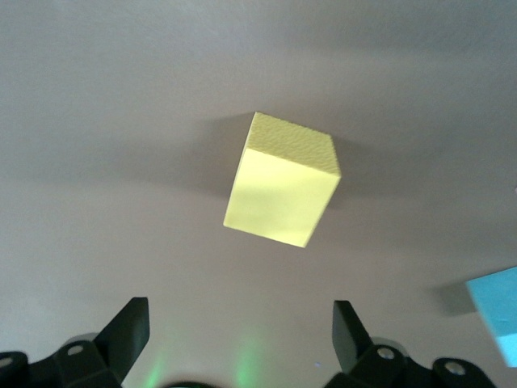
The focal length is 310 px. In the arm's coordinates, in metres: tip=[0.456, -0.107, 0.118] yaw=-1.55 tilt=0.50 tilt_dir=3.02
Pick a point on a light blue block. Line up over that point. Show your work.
Light blue block: pixel (493, 291)
Spot straight below the gripper: (252, 233)
Error right in the picture: about 0.225 m
Error up in the picture: about -0.101 m
Picture right, in the arm's axes = (cos(yaw), sin(yaw)) = (cos(-1.55), sin(-1.55)) = (0.021, -1.000)
Picture up, in the arm's axes = (-sin(yaw), cos(yaw)) = (1.000, 0.021)
Move = error right * picture right + error up * picture up = 0.225 * (0.021, -1.000) + (-0.101) * (1.000, 0.021) = (-0.096, -0.227) m
Target = tip + move = (0.456, -0.107) + (-0.096, -0.227) = (0.360, -0.334) m
Length of the move = sqrt((-0.096)^2 + (-0.227)^2) = 0.246 m
Lined up already (within 0.02 m)? 0.246 >= 0.02, so no
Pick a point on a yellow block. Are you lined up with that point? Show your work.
Yellow block: pixel (287, 177)
Spot straight below the gripper: (252, 233)
Error right in the picture: about 0.023 m
Error up in the picture: about 0.047 m
Picture right, in the arm's axes = (cos(yaw), sin(yaw)) = (cos(-1.55), sin(-1.55)) = (0.021, -1.000)
Picture up, in the arm's axes = (-sin(yaw), cos(yaw)) = (1.000, 0.021)
Move = error right * picture right + error up * picture up = 0.023 * (0.021, -1.000) + 0.047 * (1.000, 0.021) = (0.047, -0.022) m
Target = tip + move = (0.456, -0.107) + (0.047, -0.022) = (0.503, -0.129) m
Length of the move = sqrt(0.047^2 + (-0.022)^2) = 0.052 m
Lined up (within 0.02 m)? 0.052 >= 0.02, so no
